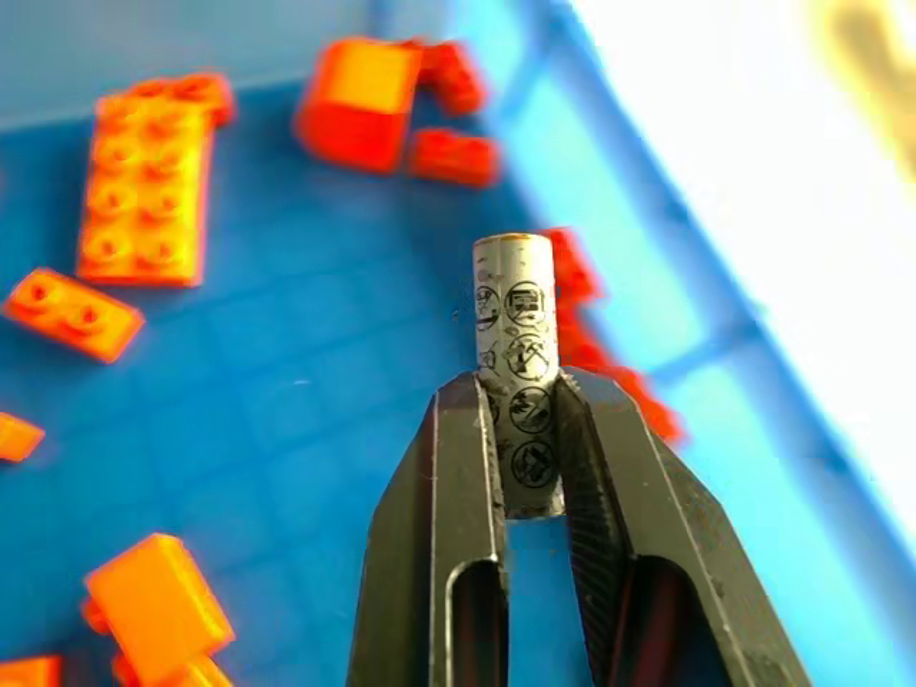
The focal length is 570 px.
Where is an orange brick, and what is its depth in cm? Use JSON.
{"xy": [49, 304], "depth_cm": 15.5}
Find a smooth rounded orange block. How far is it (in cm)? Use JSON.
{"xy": [150, 597], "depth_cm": 13.2}
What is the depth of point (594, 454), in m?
0.074
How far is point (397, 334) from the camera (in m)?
0.181
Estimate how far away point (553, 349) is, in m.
0.094
